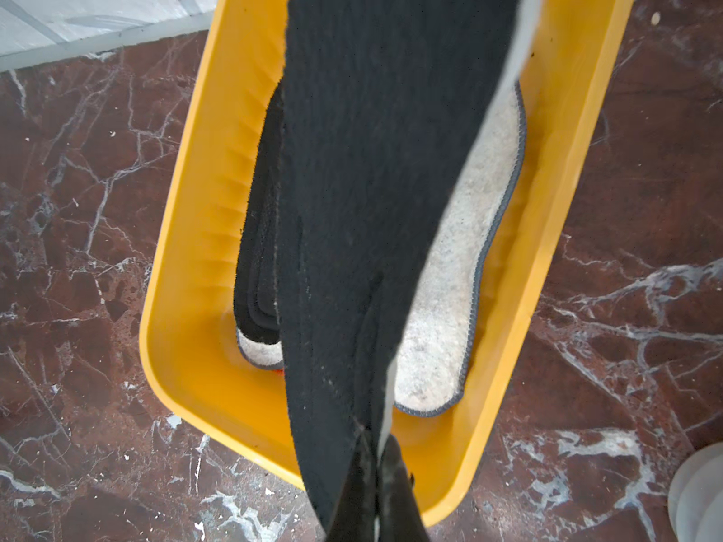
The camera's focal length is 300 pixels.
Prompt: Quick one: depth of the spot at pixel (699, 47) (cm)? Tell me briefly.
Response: Its depth is about 19.6 cm.

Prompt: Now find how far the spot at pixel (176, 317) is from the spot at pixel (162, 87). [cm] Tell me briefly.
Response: Looks like 23.5 cm.

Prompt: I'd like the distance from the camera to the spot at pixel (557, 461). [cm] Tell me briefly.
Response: It's roughly 21.7 cm from the lens.

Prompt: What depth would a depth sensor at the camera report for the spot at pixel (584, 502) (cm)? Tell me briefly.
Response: Its depth is about 21.1 cm.

